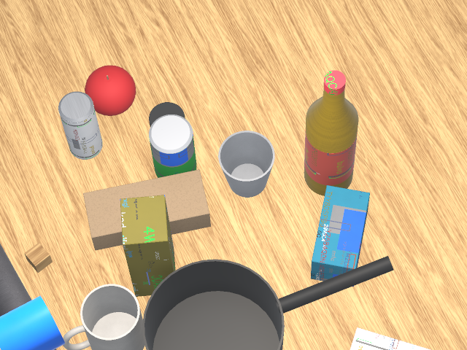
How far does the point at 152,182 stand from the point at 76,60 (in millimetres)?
283

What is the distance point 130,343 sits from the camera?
2113 millimetres

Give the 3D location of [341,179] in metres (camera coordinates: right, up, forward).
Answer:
(0.164, -0.006, 2.237)

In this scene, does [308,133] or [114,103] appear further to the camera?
[114,103]

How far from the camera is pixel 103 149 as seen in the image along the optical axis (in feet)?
7.642

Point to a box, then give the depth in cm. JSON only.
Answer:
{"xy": [147, 242], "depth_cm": 203.9}

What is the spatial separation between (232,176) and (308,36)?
32.8 centimetres

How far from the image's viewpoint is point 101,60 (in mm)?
2400

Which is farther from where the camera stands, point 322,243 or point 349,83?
point 349,83

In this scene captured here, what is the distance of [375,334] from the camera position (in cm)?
216.3

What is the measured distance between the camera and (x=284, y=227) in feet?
7.425

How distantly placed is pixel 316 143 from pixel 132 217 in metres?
0.292

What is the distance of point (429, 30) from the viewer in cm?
240.6

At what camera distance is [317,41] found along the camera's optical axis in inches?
94.63

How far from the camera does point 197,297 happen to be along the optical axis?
7.260ft

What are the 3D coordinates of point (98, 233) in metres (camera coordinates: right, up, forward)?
(-0.203, -0.088, 2.212)

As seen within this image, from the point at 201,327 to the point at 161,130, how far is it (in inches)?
11.81

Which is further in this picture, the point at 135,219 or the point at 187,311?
the point at 187,311

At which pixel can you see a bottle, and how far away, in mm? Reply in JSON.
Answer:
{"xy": [330, 137], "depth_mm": 2110}
